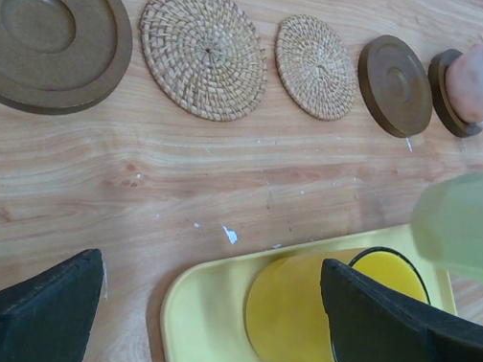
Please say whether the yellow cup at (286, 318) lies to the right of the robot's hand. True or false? True.
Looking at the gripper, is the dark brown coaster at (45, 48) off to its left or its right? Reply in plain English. The side of the gripper that the dark brown coaster at (45, 48) is on is the left.
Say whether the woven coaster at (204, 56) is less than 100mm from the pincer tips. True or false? False.
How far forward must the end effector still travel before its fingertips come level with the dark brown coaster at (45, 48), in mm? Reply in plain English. For the fingertips to be even with the dark brown coaster at (45, 48), the arm must advance 132mm.
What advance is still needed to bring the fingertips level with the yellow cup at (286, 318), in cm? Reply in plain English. Moving straight along its axis, the tool tip reaches the level of the yellow cup at (286, 318) after 1.6cm.
